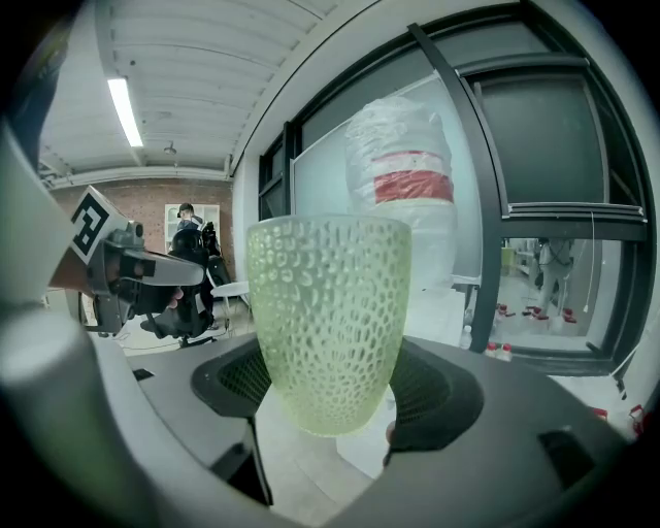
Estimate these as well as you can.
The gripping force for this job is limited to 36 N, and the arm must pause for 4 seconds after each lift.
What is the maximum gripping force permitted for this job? 36 N
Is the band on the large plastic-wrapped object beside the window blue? No, the band on the plastic-wrapped object is red and white.
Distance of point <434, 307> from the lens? About 0.29 metres.
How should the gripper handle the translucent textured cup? It should grip the cup gently and evenly on both sides to avoid cracking or dropping it.
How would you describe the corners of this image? Dark, with heavy fisheye vignetting.
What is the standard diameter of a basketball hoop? 18 inches, or about 46 centimetres.
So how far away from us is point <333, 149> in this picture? About 1.19 metres.
